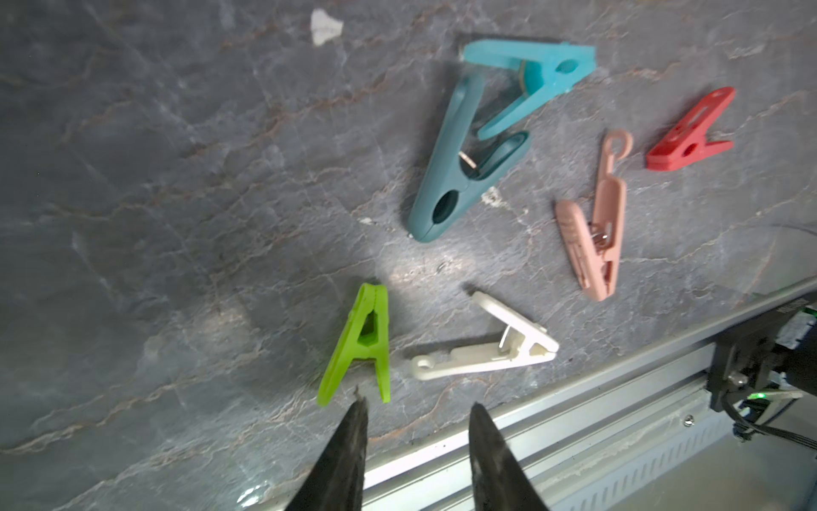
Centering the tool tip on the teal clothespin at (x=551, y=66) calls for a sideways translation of 51mm right.
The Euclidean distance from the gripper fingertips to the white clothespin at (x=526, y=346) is 67mm.
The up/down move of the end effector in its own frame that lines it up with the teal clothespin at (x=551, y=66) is 98mm up.
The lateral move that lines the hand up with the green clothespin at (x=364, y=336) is 21mm left.
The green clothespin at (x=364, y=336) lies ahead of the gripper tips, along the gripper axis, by 28mm.
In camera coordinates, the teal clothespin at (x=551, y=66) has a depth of 106mm.
